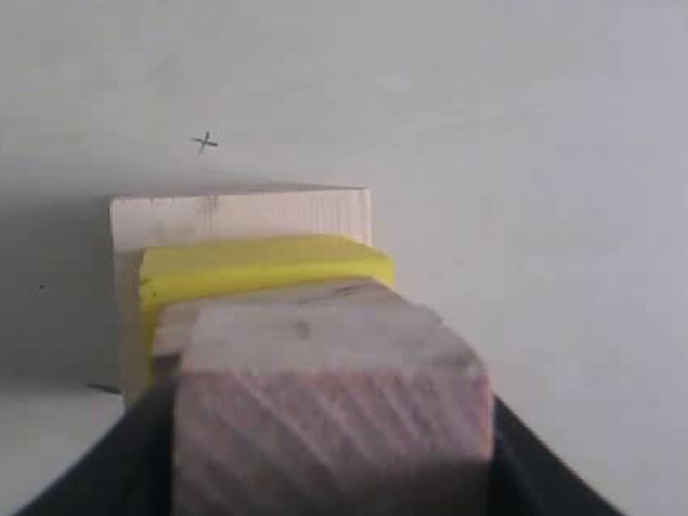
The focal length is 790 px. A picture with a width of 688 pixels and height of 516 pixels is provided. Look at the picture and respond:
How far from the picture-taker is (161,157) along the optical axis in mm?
312

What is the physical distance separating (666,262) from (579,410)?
0.077 meters

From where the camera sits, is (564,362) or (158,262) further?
(564,362)

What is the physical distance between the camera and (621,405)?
0.365 metres

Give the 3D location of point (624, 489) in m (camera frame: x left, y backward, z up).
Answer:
(-0.127, -0.369, -0.105)

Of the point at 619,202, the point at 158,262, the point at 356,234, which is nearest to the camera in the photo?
the point at 158,262

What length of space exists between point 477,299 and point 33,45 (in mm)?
207

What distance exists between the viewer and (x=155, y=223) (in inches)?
9.32

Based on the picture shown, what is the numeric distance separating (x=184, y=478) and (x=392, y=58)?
261 millimetres

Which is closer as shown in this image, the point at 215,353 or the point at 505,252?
the point at 215,353

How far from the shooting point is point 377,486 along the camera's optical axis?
0.089 m

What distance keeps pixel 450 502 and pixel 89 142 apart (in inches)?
9.75

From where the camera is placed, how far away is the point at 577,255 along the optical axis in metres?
0.354

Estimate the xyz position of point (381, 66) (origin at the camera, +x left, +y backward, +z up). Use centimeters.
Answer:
(-1.5, -32.7, 7.9)

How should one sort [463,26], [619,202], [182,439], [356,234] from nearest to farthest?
[182,439]
[356,234]
[463,26]
[619,202]

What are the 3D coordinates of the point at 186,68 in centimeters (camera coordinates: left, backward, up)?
(6.2, -31.0, 7.5)

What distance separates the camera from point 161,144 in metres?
0.311

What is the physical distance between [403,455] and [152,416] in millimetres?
33

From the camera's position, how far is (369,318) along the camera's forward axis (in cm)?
11.8

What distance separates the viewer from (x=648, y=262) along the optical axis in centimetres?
36.1

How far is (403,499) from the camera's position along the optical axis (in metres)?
0.086

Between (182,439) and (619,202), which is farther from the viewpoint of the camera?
(619,202)

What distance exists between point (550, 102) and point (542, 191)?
38 millimetres
